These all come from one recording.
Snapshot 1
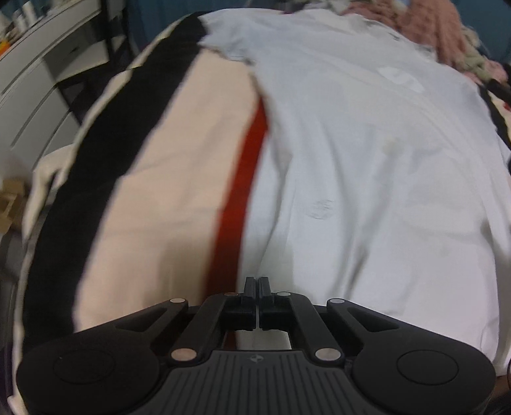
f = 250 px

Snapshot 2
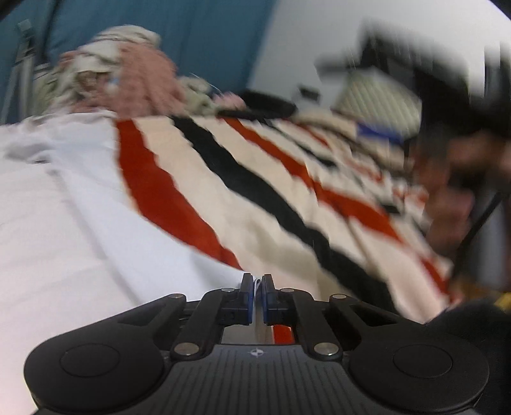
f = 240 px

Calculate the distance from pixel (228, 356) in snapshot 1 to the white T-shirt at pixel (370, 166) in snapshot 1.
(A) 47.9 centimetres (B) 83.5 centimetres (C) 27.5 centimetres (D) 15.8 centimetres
C

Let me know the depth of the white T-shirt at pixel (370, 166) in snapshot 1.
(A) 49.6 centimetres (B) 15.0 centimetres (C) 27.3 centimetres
C

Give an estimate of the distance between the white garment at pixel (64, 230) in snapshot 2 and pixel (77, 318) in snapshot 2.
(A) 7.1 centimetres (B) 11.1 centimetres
B

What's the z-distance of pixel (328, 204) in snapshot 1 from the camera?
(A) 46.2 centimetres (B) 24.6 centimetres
B

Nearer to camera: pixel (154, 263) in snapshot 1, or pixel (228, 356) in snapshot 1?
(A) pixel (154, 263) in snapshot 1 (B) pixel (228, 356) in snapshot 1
B

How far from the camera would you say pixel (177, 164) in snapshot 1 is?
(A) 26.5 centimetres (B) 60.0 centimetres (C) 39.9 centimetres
A

